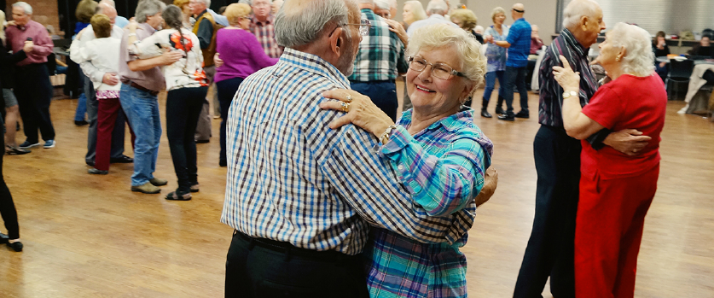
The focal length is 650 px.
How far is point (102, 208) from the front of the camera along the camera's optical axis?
470 cm

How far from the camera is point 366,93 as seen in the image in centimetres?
491

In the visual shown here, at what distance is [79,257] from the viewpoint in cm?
377

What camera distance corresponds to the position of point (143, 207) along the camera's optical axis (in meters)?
4.75

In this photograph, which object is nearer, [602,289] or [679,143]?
[602,289]

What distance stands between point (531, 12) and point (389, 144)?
45.0 feet

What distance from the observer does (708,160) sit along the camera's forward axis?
6597 mm

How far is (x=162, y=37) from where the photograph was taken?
15.5ft

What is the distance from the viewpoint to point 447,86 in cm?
170

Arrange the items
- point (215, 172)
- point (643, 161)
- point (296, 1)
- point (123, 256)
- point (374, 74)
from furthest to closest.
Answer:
point (215, 172), point (374, 74), point (123, 256), point (643, 161), point (296, 1)

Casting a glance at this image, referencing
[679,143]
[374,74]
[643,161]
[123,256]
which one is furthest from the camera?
[679,143]

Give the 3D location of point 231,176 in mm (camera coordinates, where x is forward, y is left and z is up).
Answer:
(1607, 309, -67)

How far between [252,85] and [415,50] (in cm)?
46

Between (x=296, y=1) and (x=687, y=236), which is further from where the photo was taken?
(x=687, y=236)

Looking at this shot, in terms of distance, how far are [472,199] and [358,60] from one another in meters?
3.43

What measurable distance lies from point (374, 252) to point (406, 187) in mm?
285

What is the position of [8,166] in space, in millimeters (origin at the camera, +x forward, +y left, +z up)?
(5878, 3159, -155)

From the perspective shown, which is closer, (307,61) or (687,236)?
(307,61)

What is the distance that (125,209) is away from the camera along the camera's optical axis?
184 inches

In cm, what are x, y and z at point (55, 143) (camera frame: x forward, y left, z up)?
(681, 317, 6)

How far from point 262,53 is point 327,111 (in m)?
4.00

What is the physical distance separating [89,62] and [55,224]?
173cm

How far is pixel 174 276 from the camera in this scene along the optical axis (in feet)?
11.5
